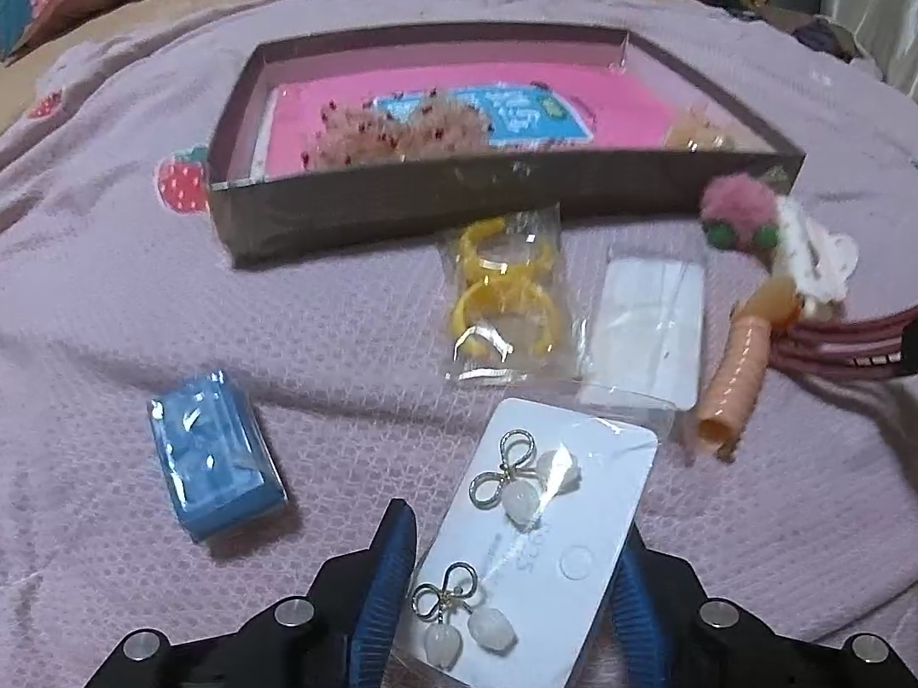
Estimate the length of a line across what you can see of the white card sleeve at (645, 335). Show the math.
Physical size: about 4.1 cm
Endpoints: (588, 328), (702, 343)
Size in pixels = sqrt((702 - 588)^2 + (343 - 328)^2) = 115 px
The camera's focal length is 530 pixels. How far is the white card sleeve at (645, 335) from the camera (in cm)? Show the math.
Distance = focal length * physical size / size in pixels = 530 * 4.1 / 115 = 18.9 cm
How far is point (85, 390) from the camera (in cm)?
15.4
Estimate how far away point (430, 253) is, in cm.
20.9
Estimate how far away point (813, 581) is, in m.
0.14
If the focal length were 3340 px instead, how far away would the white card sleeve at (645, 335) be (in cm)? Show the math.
Distance = focal length * physical size / size in pixels = 3340 * 4.1 / 115 = 119.1 cm
